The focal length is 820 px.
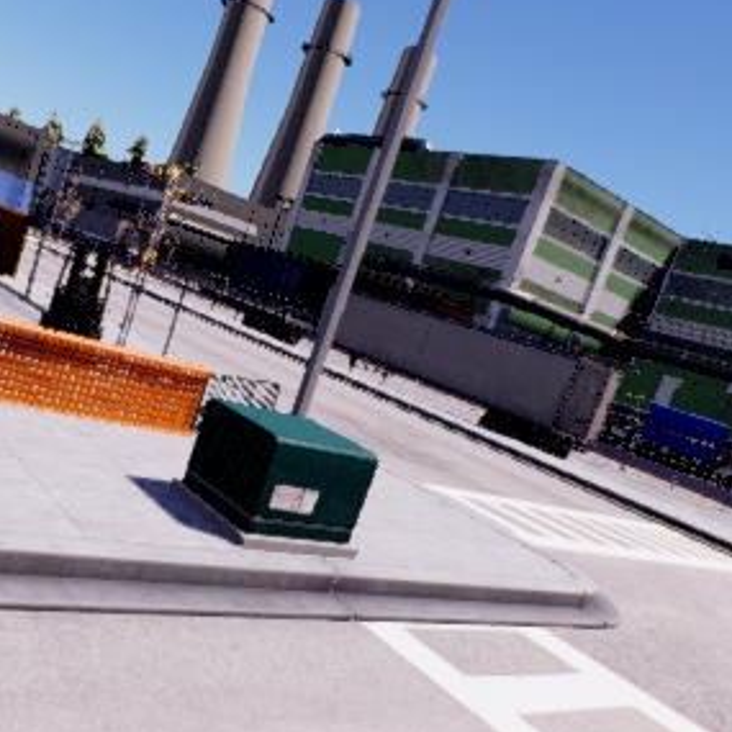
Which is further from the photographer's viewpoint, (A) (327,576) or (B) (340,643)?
(A) (327,576)

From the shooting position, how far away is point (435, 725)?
6.00 meters

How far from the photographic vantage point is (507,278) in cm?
5376

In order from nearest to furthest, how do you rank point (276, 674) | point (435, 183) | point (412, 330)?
point (276, 674) → point (412, 330) → point (435, 183)

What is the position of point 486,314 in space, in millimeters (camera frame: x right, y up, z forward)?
(7169, 3005, 54245)

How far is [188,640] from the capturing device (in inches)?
229

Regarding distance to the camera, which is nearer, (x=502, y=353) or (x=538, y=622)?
(x=538, y=622)

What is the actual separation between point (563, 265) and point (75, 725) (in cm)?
5484

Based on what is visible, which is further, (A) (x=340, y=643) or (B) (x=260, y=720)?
(A) (x=340, y=643)

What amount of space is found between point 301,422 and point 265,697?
3.78 metres

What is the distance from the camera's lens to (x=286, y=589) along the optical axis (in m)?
7.38

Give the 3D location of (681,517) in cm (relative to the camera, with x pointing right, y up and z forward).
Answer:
(849, -431, 2400)

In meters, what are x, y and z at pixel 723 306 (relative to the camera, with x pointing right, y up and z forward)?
(23.77, 3.67, 61.27)

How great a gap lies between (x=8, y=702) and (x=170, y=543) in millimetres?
2745

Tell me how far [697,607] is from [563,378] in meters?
17.4

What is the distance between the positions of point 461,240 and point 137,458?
163 ft

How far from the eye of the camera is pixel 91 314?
14.9 metres

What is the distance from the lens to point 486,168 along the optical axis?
5731 cm

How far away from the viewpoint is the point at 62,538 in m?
6.06

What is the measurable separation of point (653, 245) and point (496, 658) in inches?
2299

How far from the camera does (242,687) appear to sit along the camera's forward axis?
543 centimetres

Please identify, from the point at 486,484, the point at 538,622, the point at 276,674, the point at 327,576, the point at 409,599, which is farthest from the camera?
the point at 486,484

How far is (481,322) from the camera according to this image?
54673 mm
